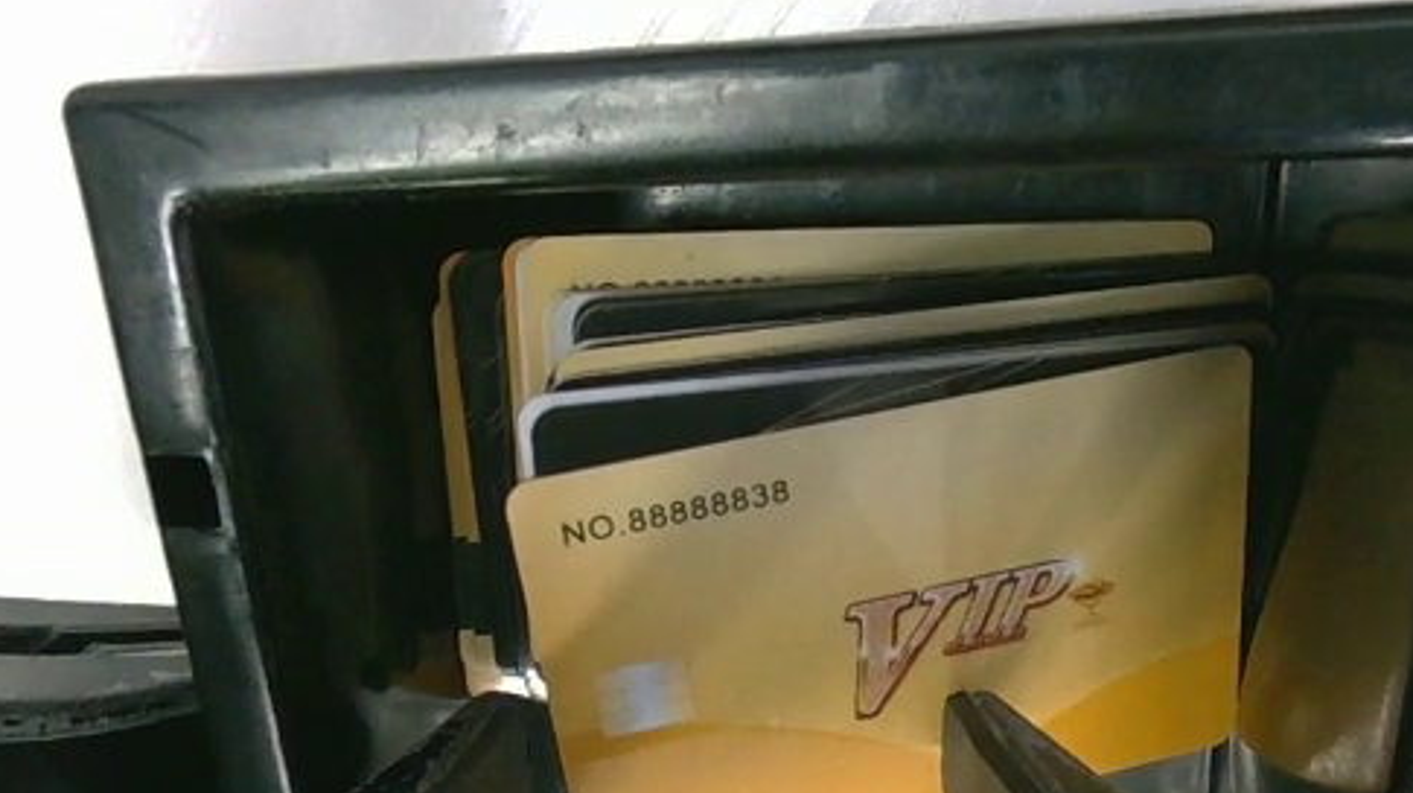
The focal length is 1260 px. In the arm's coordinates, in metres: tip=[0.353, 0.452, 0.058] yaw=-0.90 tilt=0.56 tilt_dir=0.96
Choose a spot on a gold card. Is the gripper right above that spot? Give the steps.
Gold card: at (790, 581)
Where the gripper would land: (731, 714)
Offset right in the picture ≈ 0.008 m
Offset up in the picture ≈ 0.019 m
Picture right, in the arm's axes = (cos(yaw), sin(yaw)) = (cos(-0.90), sin(-0.90)) = (0.622, -0.783)
Picture up, in the arm's axes = (-sin(yaw), cos(yaw)) = (0.783, 0.622)
Move = offset right * picture right + offset up * picture up = 0.008 * (0.622, -0.783) + 0.019 * (0.783, 0.622) = (0.020, 0.006) m
Target = tip + move = (0.353, 0.452) + (0.020, 0.006) = (0.373, 0.458) m
Length of the move = sqrt(0.020^2 + 0.006^2) = 0.021 m
Lined up (within 0.02 m)? 0.021 >= 0.02, so no
